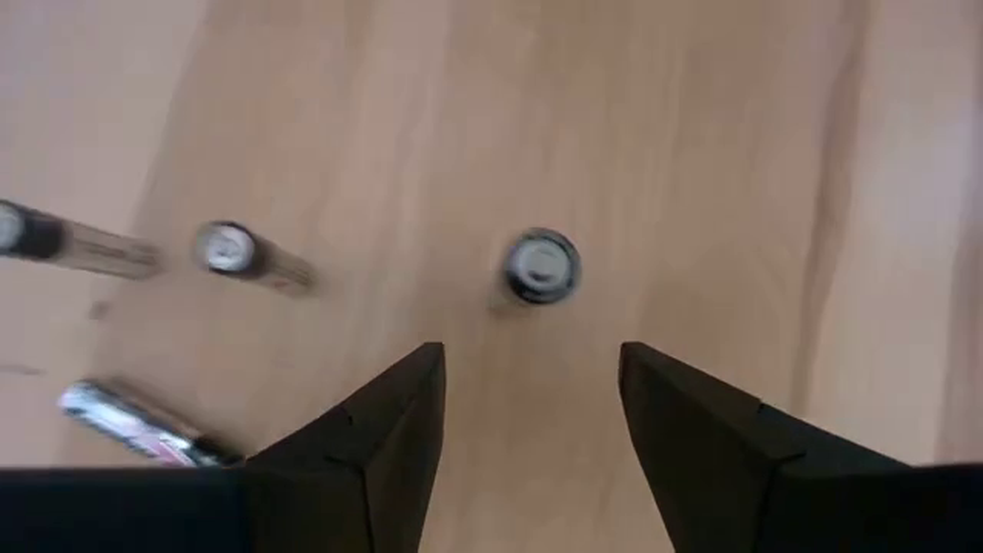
Q: What's the z-distance of the silvery battery seen at column 46, row 238 from the camera?
A) 99 mm B) 199 mm
A: A)
Q: how do i move the hand so it points straight at the silvery battery seen at column 46, row 238, left/right and up/down
A) right by 100 mm, up by 30 mm B) right by 100 mm, down by 30 mm C) left by 100 mm, down by 30 mm D) left by 100 mm, up by 30 mm
A: D)
